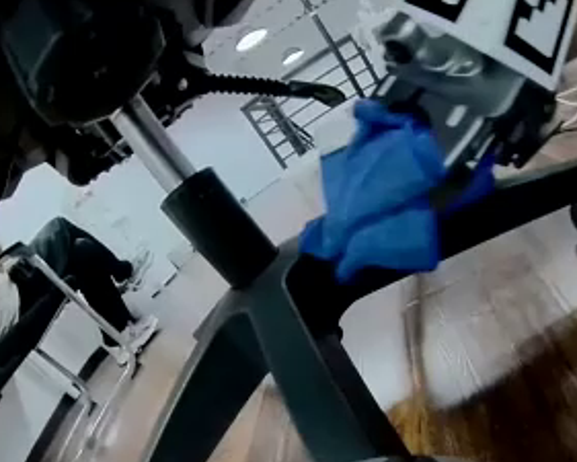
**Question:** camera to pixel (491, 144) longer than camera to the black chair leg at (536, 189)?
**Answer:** No

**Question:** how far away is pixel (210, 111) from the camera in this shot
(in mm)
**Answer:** Pixel (210, 111) sits about 3937 mm away.

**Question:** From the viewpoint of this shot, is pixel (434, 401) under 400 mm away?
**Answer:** Yes

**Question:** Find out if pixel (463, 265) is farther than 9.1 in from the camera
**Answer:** Yes

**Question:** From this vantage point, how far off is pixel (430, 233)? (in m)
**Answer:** About 0.156 m.

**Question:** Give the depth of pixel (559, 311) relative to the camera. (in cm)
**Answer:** Roughly 19.8 cm from the viewpoint.

